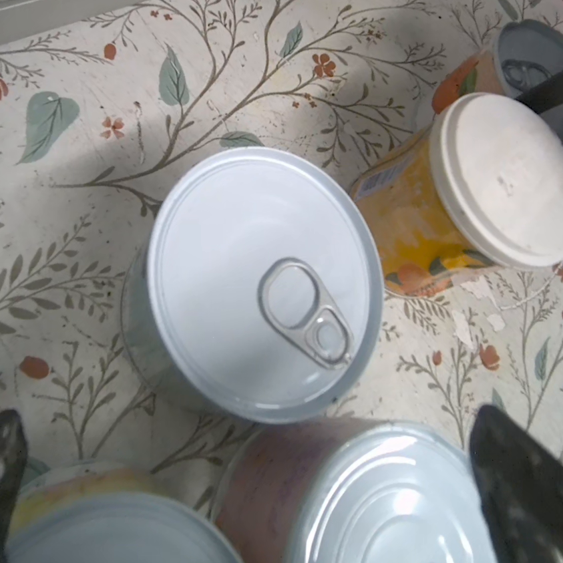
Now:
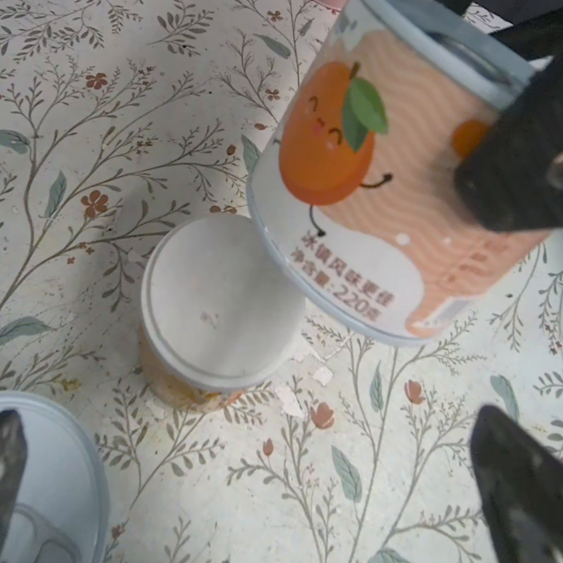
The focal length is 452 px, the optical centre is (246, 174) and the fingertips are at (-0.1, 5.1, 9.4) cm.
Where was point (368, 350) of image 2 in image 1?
[540, 321]
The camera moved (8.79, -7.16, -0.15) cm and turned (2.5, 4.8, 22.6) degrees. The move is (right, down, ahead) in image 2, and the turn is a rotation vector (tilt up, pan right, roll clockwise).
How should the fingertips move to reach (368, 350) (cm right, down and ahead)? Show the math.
Match in image 1: (540, 321)
Lens distortion: small
With the camera's turn undone = (540, 321) rotated by (-2.5, -4.8, -22.6) degrees = (527, 222)
Disparity in x = 527 − 368 = 159 px
Pixels from centre = 527 − 246 = 281 px
Depth = (focal length × move right − pixels from centre × move ahead) ÷ disparity = (452 × 8.79 − 281 × (-0.15)) ÷ 159 = (3973.08 − (-42.15)) ÷ 159 = 4015.23 ÷ 159 = 25.3 cm
Right of the camera ≈ 6.8 cm
Down from the camera ≈ 9.2 cm
Offset = (right, down, depth) − fingertips = (6.8, 9.2, 25.3) − (-0.1, 5.1, 9.4) = (6.9, 4.1, 15.9) cm
Between the fingers? no
